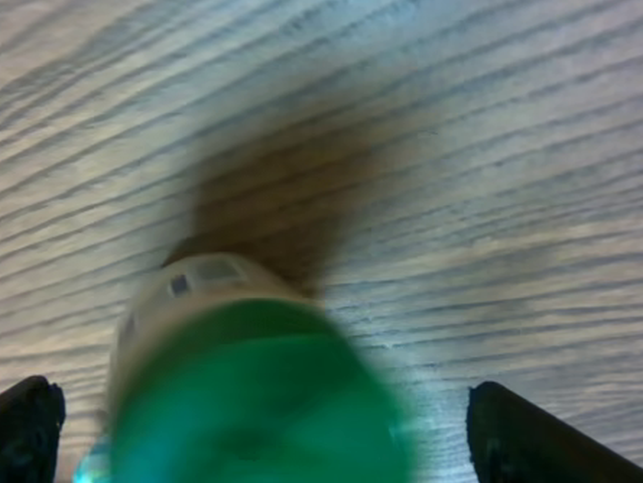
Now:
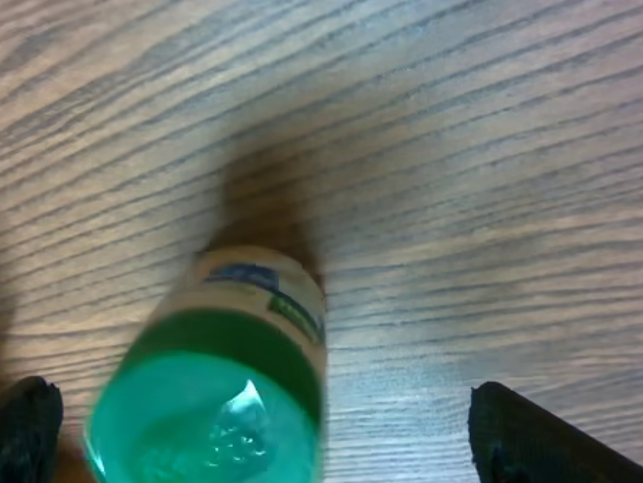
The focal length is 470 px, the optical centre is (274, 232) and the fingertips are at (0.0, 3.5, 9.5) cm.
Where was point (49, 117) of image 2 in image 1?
out of view
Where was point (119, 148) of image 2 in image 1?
[67, 148]
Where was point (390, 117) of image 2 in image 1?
[379, 110]
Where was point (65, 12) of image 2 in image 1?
out of view
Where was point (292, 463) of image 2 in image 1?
out of view
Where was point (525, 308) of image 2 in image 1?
[534, 329]
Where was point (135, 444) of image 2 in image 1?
out of view
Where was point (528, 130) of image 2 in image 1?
[538, 125]
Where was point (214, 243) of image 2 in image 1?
[179, 256]
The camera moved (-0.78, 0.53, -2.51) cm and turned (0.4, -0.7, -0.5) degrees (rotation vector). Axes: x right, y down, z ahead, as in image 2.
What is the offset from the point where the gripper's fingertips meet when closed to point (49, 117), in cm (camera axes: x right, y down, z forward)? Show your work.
Same point in image 1: out of view, so can't triangulate
Estimated depth ~ 19.3 cm
Right of the camera = (x - centre x) * depth / focal length = (49 - 274) * 19.3 / 470 = -9.2 cm
Down from the camera = (y - centre y) * depth / focal length = (117 - 232) * 19.3 / 470 = -4.7 cm
Offset = (right, down, depth) - fingertips = (-9.2, -4.7, 19.3) - (0.0, 3.5, 9.5) = (-9.2, -8.2, 9.8) cm
Between the fingers? no
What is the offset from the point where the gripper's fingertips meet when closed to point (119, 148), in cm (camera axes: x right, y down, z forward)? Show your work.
Same point in image 1: (67, 148)
Lens distortion: small
With the camera's turn undone = (67, 148) rotated by (-0.4, 0.7, 0.5) degrees = (75, 150)
Parallax in x = 75 - 119 = -44 px
Pixels from centre = 75 - 274 = -199 px
Depth = (focal length * move right - pixels from centre * move ahead) / parallax = (470 * (-0.78) - (-199) * (-2.51)) / (-44) = (-366.6 - 499.49) / (-44) = -866.09 / (-44) = 19.7 cm
Right of the camera = (x - centre x) * depth / focal length = (119 - 274) * 19.7 / 470 = -6.5 cm
Down from the camera = (y - centre y) * depth / focal length = (148 - 232) * 19.7 / 470 = -3.5 cm
Offset = (right, down, depth) - fingertips = (-6.5, -3.5, 19.7) - (0.0, 3.5, 9.5) = (-6.5, -7.0, 10.2) cm
Between the fingers? no
